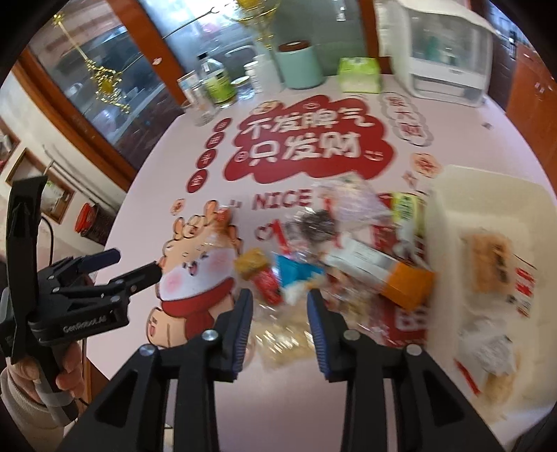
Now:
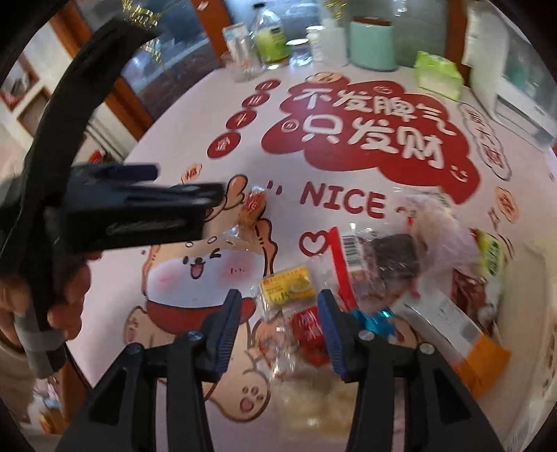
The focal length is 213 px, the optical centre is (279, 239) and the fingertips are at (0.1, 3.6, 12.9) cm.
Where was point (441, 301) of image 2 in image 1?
[355, 247]
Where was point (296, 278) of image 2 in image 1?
[254, 254]
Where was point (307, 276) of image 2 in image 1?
[260, 252]
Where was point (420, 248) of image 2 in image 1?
[335, 217]
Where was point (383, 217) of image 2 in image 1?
[309, 204]
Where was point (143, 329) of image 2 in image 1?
[161, 323]
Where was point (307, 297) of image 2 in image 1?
[263, 265]
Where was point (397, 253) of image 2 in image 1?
[321, 225]
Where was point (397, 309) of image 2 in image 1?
[325, 260]
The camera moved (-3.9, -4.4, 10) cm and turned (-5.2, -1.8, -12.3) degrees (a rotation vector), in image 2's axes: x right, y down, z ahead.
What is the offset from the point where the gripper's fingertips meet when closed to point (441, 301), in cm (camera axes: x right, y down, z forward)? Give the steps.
Same point in image 1: (355, 247)
Lens distortion: too large to triangulate
Estimated depth ≈ 13.3 cm
Right of the camera ≈ 13.4 cm
Down from the camera ≈ 5.2 cm
Offset = (right, down, depth) − fingertips = (13.4, 5.2, 13.3) − (0.1, 3.6, 12.9) = (13.3, 1.6, 0.4) cm
Between the fingers? no
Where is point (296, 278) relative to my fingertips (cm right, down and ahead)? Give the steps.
Same point in image 1: (254, 254)
Lens distortion: small
Corrected for the turn = (254, 254) rotated by (5.2, 1.8, 12.3) degrees = (260, 230)
Shift in y = 230 − 278 = -48 px
Pixels from centre = 230 − 239 = -9 px
Depth = (focal length × move down − pixels from centre × move ahead) / shift = (213 × (-4.4) − (-9) × 10) / (-48) = (-937.2 − (-90)) / (-48) = -847.2 / (-48) = 17.7 cm
Right of the camera = (x − centre x) × depth / focal length = (296 − 279) × 17.7 / 213 = 1.4 cm
Down from the camera = (y − centre y) × depth / focal length = (278 − 239) × 17.7 / 213 = 3.2 cm
Offset = (right, down, depth) − fingertips = (1.4, 3.2, 17.7) − (0.1, 3.6, 12.9) = (1.3, -0.4, 4.8) cm
Between the fingers? no
